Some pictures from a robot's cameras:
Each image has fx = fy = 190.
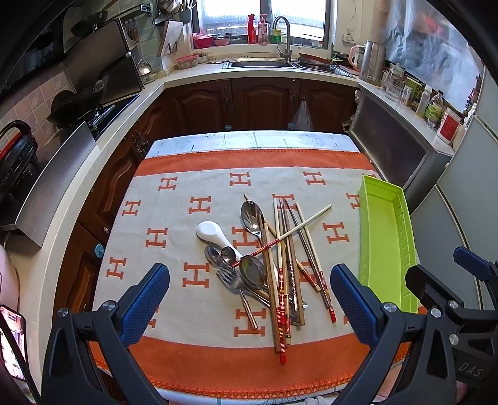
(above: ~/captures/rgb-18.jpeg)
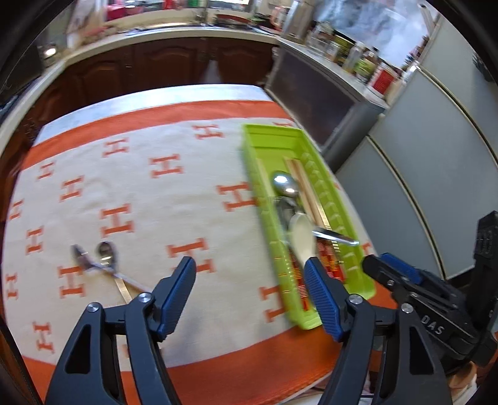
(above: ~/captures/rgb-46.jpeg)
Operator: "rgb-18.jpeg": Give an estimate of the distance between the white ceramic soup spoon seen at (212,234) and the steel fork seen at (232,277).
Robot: 8.7 cm
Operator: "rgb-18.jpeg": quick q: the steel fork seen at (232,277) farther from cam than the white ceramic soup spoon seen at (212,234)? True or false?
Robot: False
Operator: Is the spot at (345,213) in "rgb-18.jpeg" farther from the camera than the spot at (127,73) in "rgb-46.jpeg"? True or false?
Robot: False
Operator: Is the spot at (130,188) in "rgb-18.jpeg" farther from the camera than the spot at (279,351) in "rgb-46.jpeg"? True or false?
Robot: True
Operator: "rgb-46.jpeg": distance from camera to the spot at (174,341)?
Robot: 16.1 cm
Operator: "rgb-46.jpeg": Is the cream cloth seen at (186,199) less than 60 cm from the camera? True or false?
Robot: True
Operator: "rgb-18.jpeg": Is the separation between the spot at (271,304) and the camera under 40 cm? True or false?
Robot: True
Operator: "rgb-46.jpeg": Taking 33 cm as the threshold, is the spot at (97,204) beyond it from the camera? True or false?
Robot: False
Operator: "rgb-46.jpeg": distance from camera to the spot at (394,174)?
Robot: 47.5 cm
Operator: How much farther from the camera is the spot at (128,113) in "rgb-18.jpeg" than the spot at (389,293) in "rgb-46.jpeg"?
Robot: 29.0 cm
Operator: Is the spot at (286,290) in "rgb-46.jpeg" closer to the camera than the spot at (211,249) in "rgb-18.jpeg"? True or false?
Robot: True
